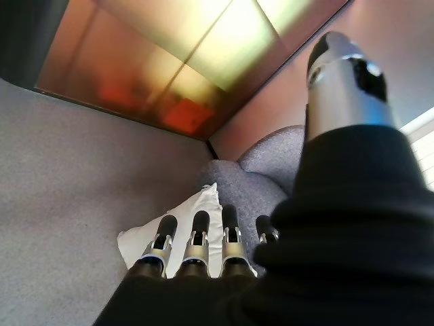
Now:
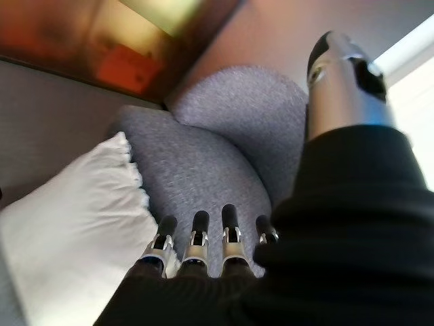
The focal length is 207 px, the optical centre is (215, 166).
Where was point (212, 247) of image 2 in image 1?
hidden
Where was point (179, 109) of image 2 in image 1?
[245, 160]
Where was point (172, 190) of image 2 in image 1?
[252, 230]
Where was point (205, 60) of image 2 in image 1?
[248, 108]
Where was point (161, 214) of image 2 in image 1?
hidden
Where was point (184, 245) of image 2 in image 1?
hidden
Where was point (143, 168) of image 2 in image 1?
hidden
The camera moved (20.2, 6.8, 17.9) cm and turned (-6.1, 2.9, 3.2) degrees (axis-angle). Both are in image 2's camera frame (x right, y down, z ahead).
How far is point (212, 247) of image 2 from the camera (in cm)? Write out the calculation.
In image 1: hidden, so can't triangulate
Depth by eye ≈ 48.4 cm
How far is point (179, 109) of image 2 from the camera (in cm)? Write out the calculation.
In image 1: (245, 160)
Lens distortion: small
With the camera's turn undone = (245, 160) rotated by (6.1, -2.9, -3.2) degrees = (234, 137)
Disparity in x = 234 - 179 = 55 px
Pixels from centre = 234 - 215 = 19 px
Depth = (focal length × move right - pixels from centre × move ahead) / disparity = (207 × 20.2 - 19 × 17.9) / 55 = (4181.4 - 340.1) / 55 = 3841.3 / 55 = 69.8 cm
